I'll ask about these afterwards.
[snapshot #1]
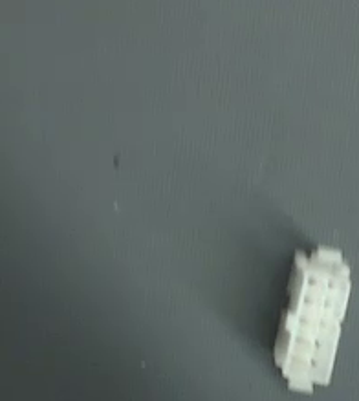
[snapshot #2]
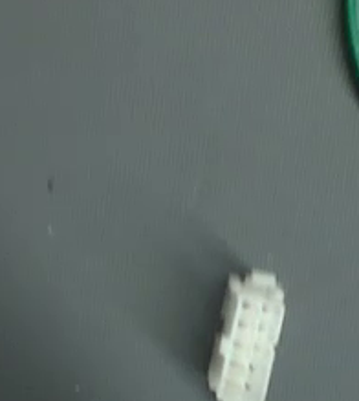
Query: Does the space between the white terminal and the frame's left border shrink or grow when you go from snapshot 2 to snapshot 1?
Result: Grow
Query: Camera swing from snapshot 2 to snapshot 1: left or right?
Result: Left
